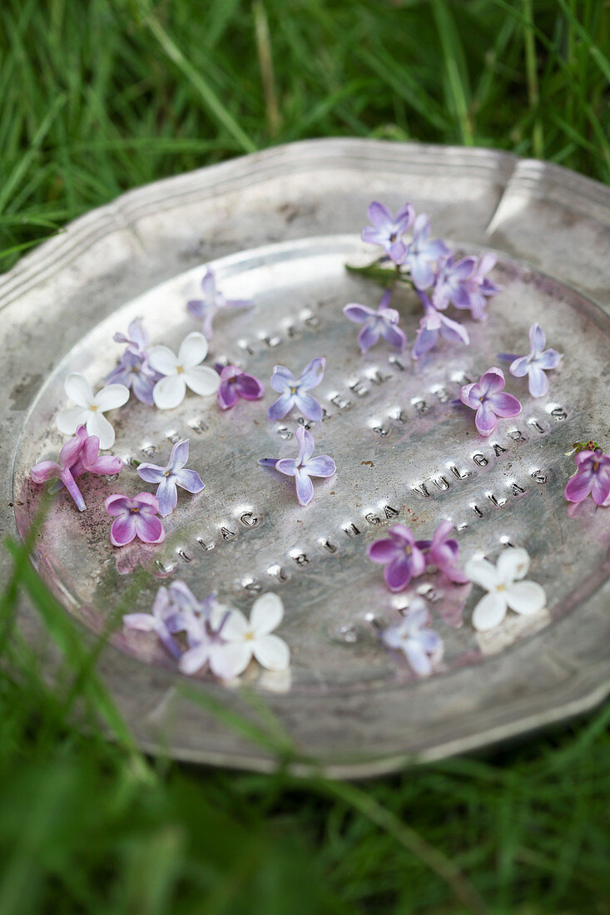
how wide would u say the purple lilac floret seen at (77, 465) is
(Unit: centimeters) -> About 2.5cm.
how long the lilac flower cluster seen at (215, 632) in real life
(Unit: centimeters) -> About 4.2cm.
